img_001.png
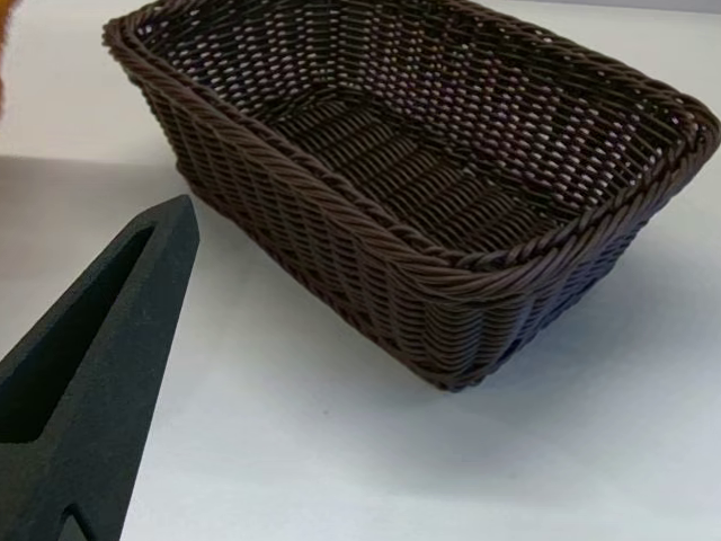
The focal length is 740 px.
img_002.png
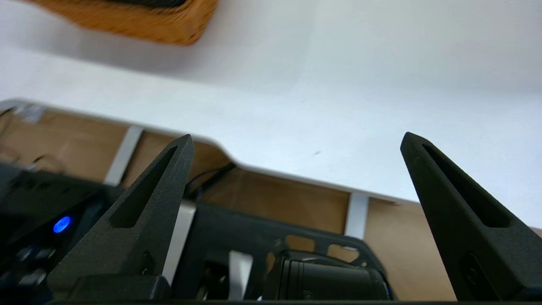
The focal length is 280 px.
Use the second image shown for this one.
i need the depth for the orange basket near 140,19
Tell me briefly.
Depth: 37.8 cm.
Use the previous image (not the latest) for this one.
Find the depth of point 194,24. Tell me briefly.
About 47.6 cm from the camera.
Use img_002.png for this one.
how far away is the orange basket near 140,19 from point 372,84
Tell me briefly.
The distance is about 36.8 cm.
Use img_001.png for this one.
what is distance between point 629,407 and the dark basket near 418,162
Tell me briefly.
They're about 22.8 cm apart.
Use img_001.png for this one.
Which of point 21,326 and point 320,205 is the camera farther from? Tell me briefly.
Farther: point 21,326
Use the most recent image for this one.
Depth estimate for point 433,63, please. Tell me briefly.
45.2 cm from the camera.
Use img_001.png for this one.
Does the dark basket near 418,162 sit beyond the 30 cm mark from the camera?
yes
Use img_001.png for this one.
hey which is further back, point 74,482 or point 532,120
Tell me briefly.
Point 532,120 is deeper.
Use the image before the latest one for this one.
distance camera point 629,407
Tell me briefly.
Somewhere near 37.0 cm.
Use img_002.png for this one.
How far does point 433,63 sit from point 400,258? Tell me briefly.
My estimate is 34.1 cm.
